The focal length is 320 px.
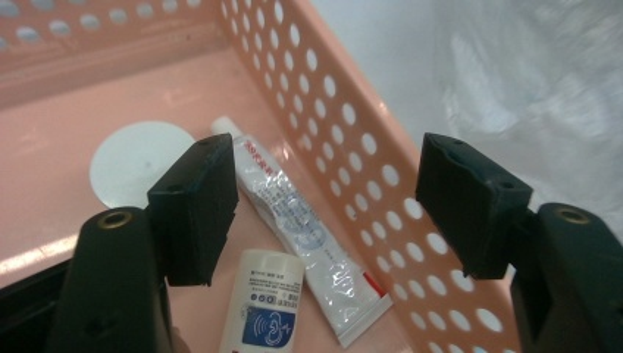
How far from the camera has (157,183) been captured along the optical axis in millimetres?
76

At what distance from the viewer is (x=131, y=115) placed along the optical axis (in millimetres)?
182

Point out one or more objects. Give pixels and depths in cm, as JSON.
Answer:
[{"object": "tube", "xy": [301, 227], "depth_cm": 16.0}, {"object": "small white bottle", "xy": [265, 309], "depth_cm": 12.9}, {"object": "round white sticker", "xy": [138, 161], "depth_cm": 12.1}]

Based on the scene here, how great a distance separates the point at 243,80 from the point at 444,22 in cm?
17.4

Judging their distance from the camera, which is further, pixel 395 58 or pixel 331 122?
pixel 395 58

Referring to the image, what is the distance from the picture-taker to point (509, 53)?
0.848 ft

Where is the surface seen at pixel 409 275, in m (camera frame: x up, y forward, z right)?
(-0.043, 0.139, 0.043)

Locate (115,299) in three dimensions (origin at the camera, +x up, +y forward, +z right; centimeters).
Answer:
(-2.0, 5.2, -3.2)

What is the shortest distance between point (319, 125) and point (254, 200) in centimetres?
5.1

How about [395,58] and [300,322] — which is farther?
[395,58]

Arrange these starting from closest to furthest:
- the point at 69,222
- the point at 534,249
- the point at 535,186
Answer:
the point at 534,249, the point at 69,222, the point at 535,186

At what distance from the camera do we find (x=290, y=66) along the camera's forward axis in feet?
0.507

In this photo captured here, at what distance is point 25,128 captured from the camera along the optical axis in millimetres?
168

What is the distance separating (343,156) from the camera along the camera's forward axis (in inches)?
5.74

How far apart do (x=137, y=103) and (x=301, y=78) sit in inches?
4.08

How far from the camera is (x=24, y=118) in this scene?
0.557ft

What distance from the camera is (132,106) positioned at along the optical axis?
0.604 ft

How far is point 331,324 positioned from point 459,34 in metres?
0.239
